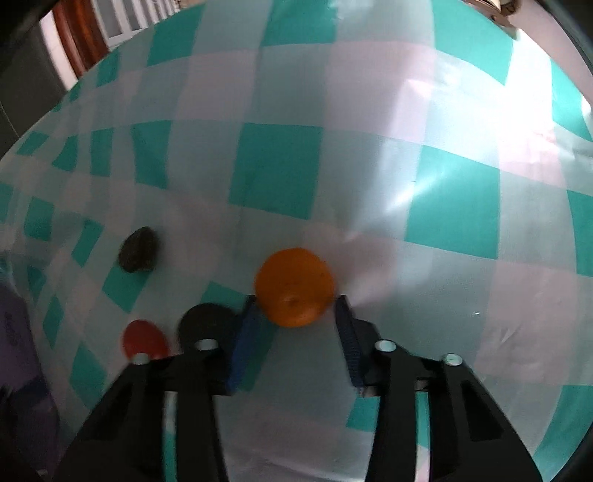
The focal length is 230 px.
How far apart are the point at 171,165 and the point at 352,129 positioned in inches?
5.12

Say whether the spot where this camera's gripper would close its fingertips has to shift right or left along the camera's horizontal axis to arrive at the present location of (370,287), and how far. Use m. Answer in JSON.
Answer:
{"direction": "right", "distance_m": 0.038}

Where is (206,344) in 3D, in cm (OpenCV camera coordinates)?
(-3.5, 3.8, 7.8)

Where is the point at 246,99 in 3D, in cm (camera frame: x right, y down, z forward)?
(-3.1, -9.1, 11.8)

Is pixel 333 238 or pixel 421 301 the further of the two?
pixel 333 238

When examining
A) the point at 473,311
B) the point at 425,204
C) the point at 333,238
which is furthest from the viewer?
the point at 333,238

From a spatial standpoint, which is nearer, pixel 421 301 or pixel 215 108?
pixel 421 301

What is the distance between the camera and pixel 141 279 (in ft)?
0.498

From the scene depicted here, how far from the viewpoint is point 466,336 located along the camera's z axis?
81 mm

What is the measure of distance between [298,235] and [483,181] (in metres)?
0.113

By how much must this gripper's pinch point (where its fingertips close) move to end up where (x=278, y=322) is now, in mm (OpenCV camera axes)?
(-10, 2, -16)

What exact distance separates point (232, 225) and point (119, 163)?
150 mm

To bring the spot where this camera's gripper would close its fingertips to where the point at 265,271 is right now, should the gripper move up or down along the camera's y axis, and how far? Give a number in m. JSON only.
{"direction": "up", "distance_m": 0.024}

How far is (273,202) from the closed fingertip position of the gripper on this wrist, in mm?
65

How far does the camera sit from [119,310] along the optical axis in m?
0.140

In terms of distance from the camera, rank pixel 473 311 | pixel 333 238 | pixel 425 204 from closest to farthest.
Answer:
pixel 473 311, pixel 425 204, pixel 333 238

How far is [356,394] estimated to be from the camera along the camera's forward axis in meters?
0.101

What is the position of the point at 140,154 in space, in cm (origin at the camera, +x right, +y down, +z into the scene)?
(-13.5, -7.9, 15.2)

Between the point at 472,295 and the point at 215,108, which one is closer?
the point at 472,295

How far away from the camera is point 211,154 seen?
0.446 ft

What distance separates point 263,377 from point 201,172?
13.6cm

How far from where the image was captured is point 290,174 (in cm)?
12.7

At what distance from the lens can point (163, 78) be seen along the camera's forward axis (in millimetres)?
120

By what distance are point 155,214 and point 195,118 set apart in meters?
0.084

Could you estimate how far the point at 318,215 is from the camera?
13.0 centimetres

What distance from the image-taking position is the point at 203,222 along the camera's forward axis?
150 millimetres

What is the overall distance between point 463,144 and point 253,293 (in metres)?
0.147
